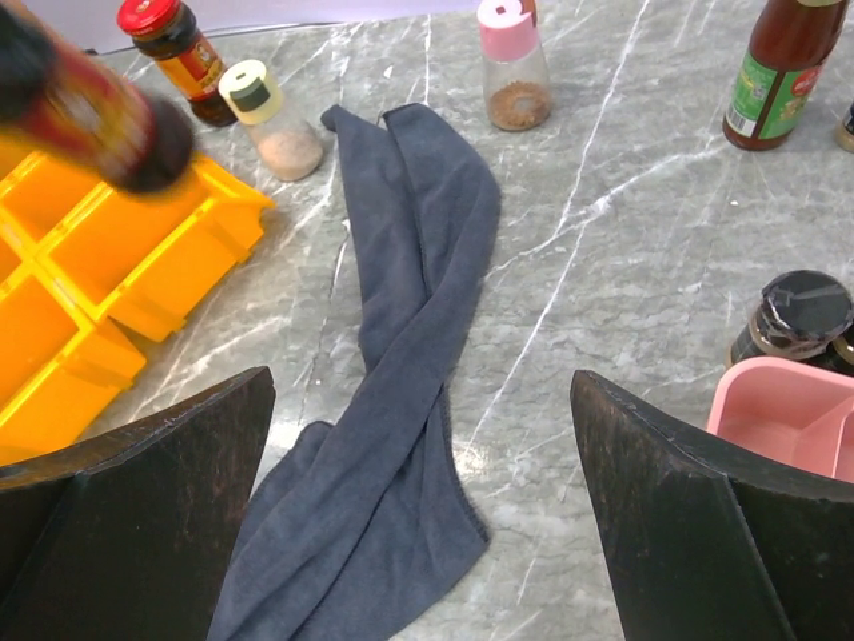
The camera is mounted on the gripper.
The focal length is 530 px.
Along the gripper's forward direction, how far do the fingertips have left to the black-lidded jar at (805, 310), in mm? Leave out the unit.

95

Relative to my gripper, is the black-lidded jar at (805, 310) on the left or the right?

right

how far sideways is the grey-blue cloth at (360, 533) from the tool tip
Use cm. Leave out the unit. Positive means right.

-4.9

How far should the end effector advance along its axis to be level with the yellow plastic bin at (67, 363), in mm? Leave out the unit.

156

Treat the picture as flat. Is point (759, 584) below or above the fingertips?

below

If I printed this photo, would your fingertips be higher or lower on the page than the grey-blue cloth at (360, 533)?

higher

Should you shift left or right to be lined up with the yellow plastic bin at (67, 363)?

left

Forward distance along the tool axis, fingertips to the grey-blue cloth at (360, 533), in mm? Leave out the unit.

38

